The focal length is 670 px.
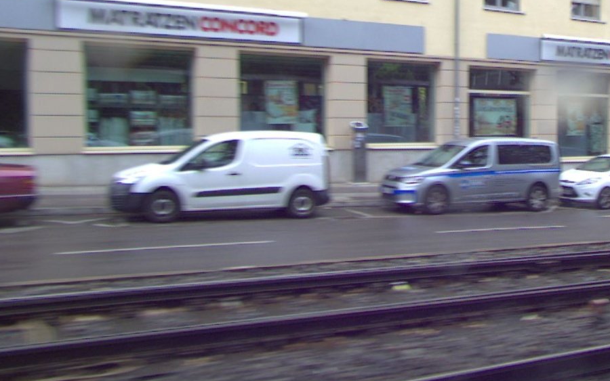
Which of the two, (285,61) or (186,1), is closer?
(186,1)

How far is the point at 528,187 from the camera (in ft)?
53.1

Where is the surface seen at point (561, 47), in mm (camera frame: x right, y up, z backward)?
(9020, 4867, -22243)

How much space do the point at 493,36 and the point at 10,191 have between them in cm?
1482

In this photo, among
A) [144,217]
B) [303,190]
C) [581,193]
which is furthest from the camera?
[581,193]

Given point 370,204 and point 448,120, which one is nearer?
point 370,204

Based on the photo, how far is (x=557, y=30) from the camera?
21835 mm

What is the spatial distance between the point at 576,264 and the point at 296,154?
7.66 m

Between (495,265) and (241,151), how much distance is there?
7.37 metres

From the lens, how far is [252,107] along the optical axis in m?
42.0

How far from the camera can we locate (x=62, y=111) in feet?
57.7

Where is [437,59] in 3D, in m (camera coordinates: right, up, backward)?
(4.21, 4.01, -20.84)

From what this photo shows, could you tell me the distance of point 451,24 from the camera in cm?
2080

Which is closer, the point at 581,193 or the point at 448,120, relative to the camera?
the point at 581,193

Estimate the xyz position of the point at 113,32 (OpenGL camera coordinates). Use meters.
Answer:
(-4.62, 3.79, -17.74)

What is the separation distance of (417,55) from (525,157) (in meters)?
6.04

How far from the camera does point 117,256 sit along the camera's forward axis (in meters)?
8.36

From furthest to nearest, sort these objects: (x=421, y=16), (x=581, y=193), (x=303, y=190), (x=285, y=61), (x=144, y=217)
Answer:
1. (x=285, y=61)
2. (x=421, y=16)
3. (x=581, y=193)
4. (x=303, y=190)
5. (x=144, y=217)

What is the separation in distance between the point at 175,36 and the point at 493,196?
9.13 m

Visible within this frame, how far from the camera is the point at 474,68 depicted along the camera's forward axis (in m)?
21.0

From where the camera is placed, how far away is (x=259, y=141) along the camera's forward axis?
14.1 meters

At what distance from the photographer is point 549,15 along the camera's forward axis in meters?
22.0

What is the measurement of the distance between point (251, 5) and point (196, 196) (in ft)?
22.5
